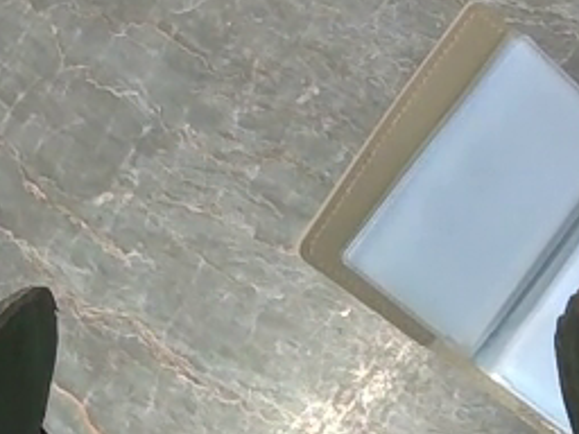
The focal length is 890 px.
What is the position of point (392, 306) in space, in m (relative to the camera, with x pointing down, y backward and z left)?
(0.029, -0.291, -0.034)

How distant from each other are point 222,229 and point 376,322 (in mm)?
78

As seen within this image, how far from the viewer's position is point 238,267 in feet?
1.18

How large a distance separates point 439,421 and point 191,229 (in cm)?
13.1

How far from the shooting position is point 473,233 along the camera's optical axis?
290 millimetres

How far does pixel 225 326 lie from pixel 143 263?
0.161 ft

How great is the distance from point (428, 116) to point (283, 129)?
0.317 feet

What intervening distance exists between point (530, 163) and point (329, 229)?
0.231 ft

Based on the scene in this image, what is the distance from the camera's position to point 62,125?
41.7cm

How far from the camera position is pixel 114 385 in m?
0.37

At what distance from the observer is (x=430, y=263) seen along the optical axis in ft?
0.95

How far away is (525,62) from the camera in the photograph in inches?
11.06

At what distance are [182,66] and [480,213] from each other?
0.556 ft

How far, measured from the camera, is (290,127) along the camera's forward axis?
369mm

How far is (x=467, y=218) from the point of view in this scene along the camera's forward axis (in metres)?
0.29

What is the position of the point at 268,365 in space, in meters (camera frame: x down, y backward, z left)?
(0.057, -0.343, 0.008)

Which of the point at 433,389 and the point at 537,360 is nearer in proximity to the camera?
the point at 537,360

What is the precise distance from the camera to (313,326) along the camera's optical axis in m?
0.34

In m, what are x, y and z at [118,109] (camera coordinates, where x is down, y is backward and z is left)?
(-0.049, -0.406, 0.077)
